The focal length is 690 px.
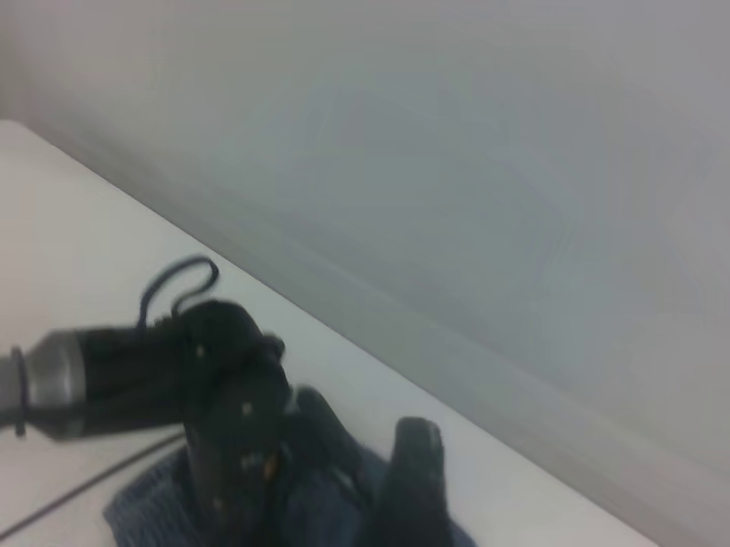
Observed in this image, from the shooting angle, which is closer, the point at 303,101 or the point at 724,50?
the point at 724,50

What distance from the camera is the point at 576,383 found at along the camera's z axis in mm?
688

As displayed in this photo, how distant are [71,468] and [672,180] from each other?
529mm

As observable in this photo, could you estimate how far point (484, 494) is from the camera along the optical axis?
65.2cm

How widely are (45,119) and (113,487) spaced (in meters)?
0.609

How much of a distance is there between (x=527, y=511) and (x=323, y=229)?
1.169ft

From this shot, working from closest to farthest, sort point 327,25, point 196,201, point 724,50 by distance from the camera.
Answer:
1. point 724,50
2. point 327,25
3. point 196,201

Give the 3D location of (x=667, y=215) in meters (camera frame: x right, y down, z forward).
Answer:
(0.232, -0.049, 0.524)

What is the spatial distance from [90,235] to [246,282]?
175 mm

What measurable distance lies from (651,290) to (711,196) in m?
0.102

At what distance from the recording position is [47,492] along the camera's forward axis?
57.5cm

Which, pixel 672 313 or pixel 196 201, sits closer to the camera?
pixel 672 313

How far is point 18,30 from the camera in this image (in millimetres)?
880

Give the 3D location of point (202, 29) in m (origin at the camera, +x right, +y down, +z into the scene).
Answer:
(-0.153, -0.248, 0.687)

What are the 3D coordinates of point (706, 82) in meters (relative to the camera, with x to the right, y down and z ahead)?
(0.226, -0.129, 0.454)

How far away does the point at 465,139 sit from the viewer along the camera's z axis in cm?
58.6

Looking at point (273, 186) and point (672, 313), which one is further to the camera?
point (273, 186)

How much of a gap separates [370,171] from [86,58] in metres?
0.405

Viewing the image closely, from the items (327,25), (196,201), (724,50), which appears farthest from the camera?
(196,201)

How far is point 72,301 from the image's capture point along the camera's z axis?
0.703 metres

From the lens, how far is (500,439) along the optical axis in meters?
0.758

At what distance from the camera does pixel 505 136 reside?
56.1cm

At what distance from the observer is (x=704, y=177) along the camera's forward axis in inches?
19.35
